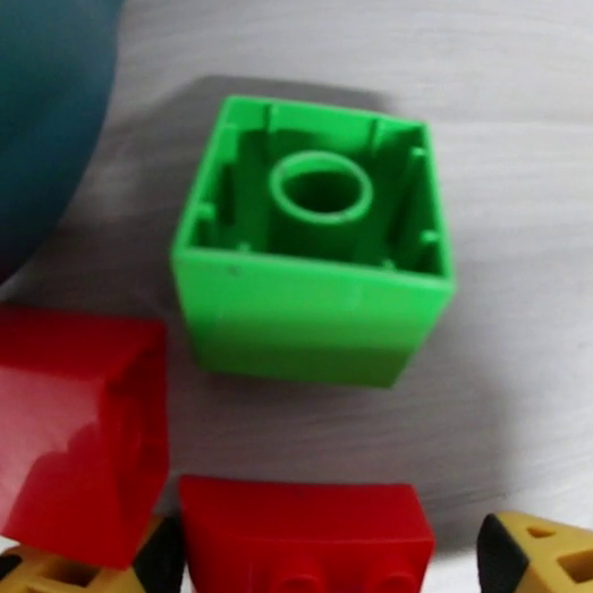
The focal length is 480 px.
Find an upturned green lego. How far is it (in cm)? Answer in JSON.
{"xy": [318, 276], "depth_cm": 5.1}
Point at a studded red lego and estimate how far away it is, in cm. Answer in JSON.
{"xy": [306, 560], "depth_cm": 6.9}
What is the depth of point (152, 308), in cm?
7.9
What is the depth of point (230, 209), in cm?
6.6
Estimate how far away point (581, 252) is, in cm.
8.2
